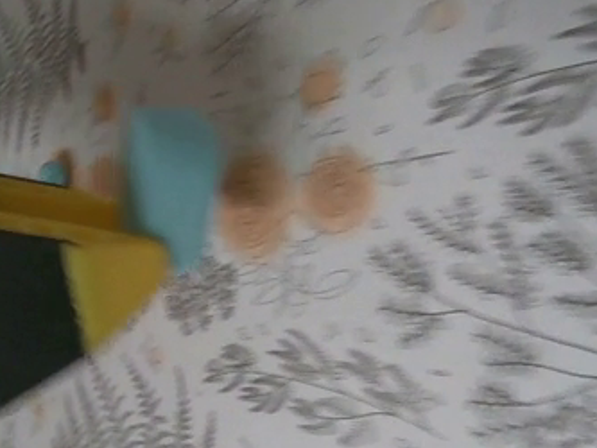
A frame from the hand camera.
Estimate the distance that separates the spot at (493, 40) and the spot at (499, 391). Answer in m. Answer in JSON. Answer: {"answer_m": 0.099}
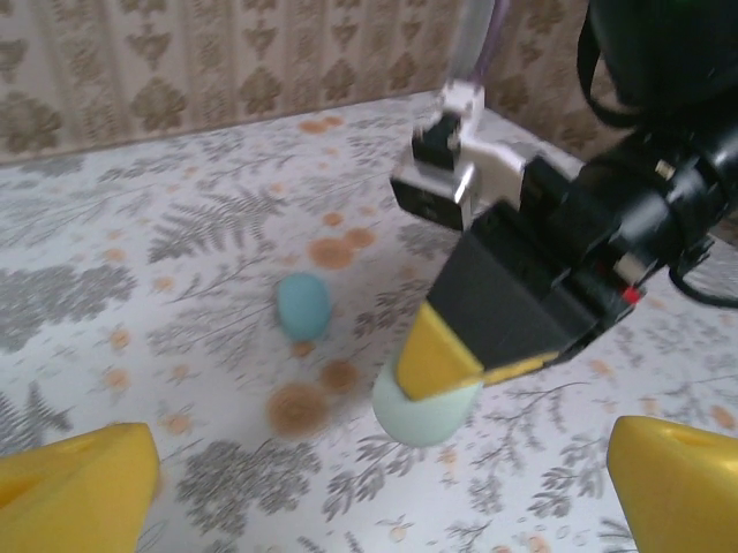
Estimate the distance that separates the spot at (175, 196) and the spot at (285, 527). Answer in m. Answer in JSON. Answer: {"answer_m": 0.346}
